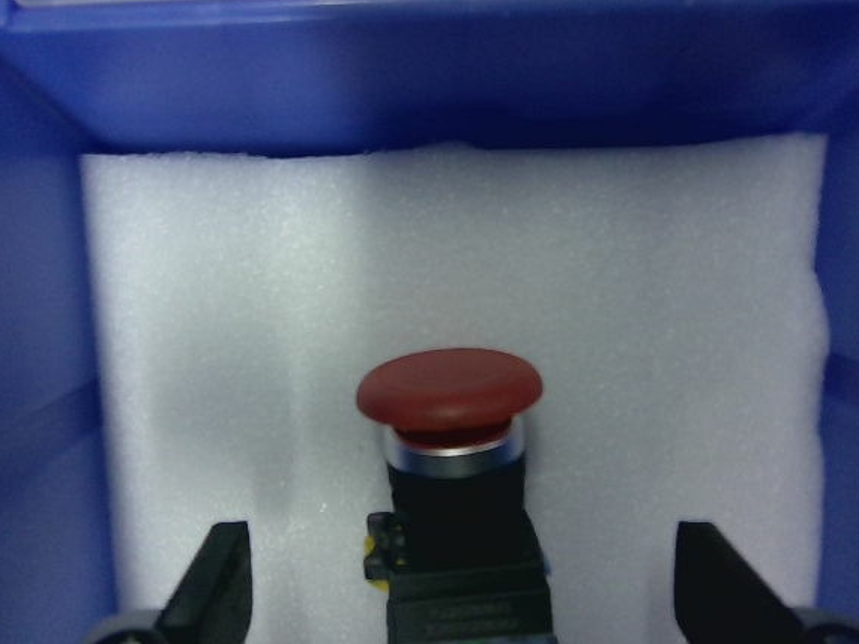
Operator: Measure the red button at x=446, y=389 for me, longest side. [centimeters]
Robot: 4.1 centimeters
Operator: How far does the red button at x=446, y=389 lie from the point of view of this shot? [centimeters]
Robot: 14.6 centimeters
